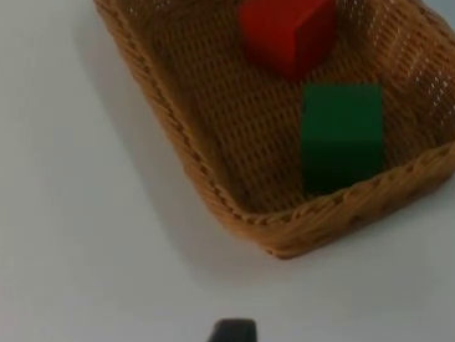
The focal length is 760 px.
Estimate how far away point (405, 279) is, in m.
0.454
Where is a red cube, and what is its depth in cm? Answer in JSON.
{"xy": [287, 24], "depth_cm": 51.5}
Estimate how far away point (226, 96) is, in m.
0.544
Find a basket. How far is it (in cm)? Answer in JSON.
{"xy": [298, 235], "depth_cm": 41.1}
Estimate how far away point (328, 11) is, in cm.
53.9
